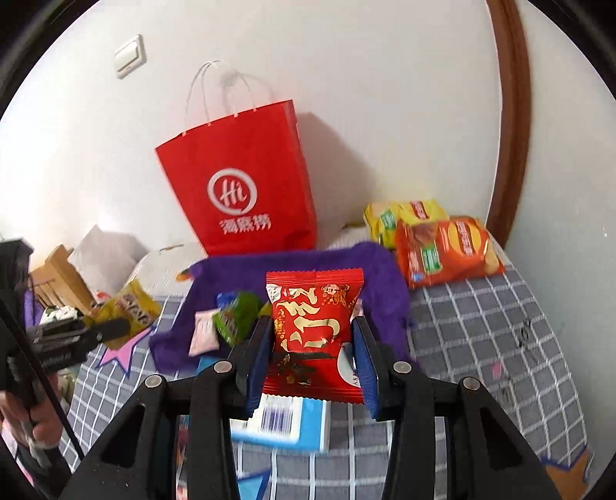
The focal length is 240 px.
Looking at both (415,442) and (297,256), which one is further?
(297,256)

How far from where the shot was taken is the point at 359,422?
219 millimetres

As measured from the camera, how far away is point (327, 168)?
17.68 inches

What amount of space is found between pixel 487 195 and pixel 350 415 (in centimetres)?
57.7

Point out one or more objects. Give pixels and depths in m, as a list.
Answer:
- red snack packet (313, 335): 0.108 m

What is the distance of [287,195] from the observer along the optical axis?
0.358 m

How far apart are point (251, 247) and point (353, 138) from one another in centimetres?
28.4

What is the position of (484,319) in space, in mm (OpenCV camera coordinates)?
(254, 84, 276)

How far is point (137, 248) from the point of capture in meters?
0.579

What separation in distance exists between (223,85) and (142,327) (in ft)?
1.376

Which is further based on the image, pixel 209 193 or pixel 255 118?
pixel 209 193

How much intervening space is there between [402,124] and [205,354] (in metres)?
0.525

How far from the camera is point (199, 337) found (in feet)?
1.035

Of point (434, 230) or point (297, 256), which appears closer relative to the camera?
point (434, 230)

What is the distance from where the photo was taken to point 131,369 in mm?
297

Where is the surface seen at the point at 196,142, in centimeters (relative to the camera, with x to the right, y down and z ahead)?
(-17.4, -18.0, 29.4)

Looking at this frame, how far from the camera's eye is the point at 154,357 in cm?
29.0

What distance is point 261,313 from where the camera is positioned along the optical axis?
12.55 inches
